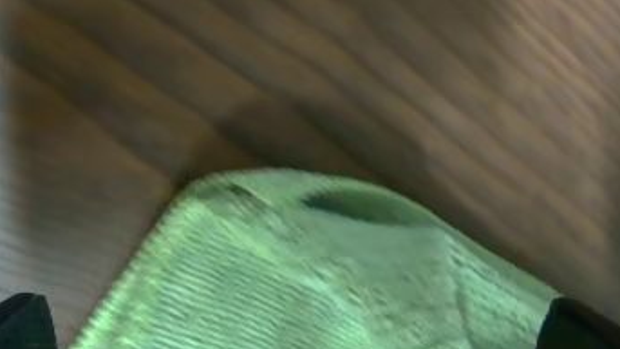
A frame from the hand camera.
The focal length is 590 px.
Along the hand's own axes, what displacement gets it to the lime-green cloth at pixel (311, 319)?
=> 0.3 in to the right, 2.1 in down, 2.2 in forward
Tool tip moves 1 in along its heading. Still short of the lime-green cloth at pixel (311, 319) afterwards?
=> yes
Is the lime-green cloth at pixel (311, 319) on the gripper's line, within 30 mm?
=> no
